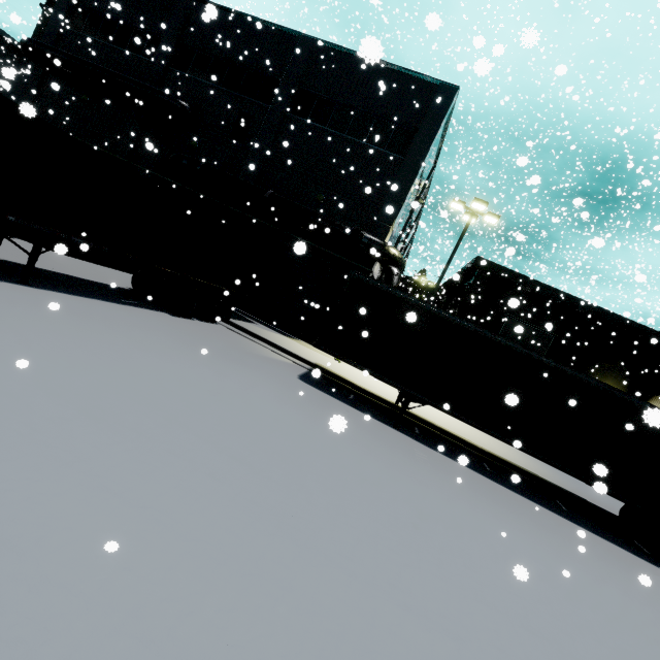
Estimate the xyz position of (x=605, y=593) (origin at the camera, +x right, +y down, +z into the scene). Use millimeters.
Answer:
(5234, 5000, 6262)

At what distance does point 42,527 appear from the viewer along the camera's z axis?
2730 mm

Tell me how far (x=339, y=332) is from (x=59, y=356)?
23.5 feet

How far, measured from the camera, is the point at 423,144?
16766 mm

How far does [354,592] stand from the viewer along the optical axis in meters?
3.58

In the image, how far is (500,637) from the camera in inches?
154

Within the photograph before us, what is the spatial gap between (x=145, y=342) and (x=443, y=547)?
24.2 feet

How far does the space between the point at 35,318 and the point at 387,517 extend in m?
7.48

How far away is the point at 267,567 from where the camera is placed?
3.37 meters

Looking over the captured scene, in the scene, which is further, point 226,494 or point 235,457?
point 235,457

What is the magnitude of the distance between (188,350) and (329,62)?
17868mm

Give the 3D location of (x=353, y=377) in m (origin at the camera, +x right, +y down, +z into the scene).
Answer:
(1.00, 2.06, 14.17)

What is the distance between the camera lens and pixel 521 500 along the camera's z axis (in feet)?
30.7

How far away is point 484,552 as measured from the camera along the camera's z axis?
566 cm

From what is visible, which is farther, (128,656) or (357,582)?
(357,582)

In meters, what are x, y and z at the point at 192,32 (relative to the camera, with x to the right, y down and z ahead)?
(-7.98, -17.24, 19.12)

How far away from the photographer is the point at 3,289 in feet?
23.1

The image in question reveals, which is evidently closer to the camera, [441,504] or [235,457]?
[235,457]

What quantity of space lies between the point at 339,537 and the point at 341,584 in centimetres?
69

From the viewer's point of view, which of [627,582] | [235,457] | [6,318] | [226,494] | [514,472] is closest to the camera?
[226,494]

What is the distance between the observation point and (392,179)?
1722cm

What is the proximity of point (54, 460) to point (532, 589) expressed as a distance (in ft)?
22.7

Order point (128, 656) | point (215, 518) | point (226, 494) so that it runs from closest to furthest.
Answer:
point (128, 656) < point (215, 518) < point (226, 494)
